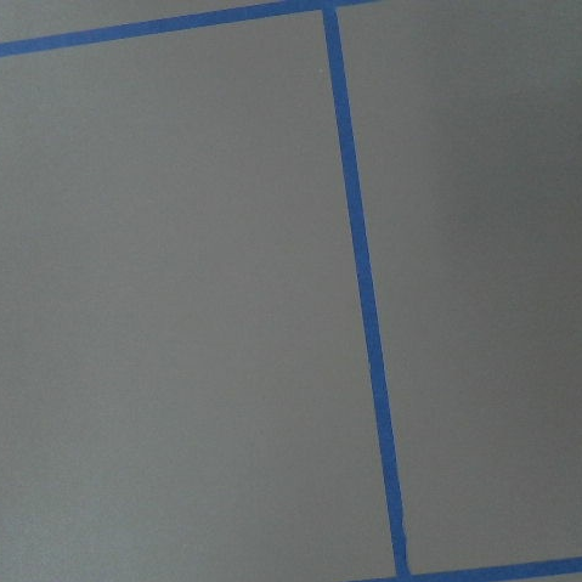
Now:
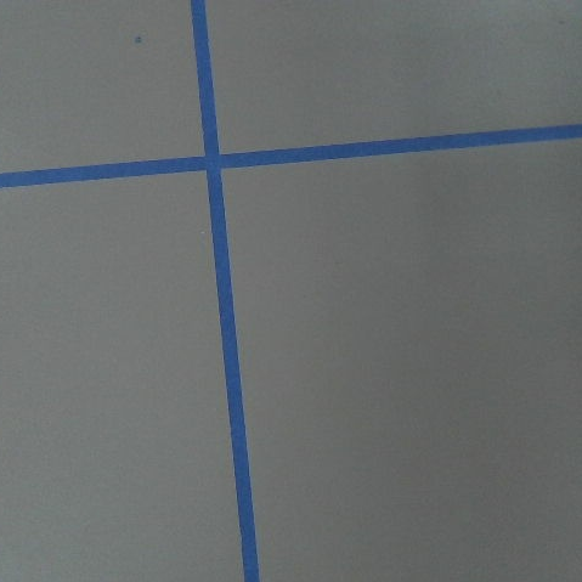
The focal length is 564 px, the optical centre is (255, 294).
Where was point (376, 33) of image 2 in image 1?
out of view
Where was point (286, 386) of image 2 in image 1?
[407, 221]
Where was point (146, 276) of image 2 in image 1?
[265, 118]
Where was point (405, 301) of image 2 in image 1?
[527, 132]
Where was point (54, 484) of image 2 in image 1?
[184, 321]
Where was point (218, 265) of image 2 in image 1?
[335, 104]
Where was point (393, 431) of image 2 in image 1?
[518, 263]
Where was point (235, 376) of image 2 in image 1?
[356, 212]
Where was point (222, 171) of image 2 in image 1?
[338, 10]
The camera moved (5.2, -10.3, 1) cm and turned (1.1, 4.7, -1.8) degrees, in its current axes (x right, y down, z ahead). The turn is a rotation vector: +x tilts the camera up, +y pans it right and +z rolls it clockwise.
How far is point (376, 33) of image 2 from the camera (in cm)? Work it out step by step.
Match in image 1: out of view, so can't triangulate
Estimated depth ~ 39.5 cm
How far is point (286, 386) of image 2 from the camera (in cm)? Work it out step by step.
Match in image 1: (407, 221)
Lens distortion: small
Corrected for the turn = (407, 221) rotated by (-1.1, -4.7, 1.8) degrees = (360, 237)
Parallax in y = 237 - 386 = -149 px
Pixels from centre = 237 - 294 = -57 px
Depth = (focal length * move down - pixels from centre * move ahead) / parallax = (564 * (-10.3) - (-57) * 1) / (-149) = (-5809.2 - (-57)) / (-149) = -5752.2 / (-149) = 38.6 cm
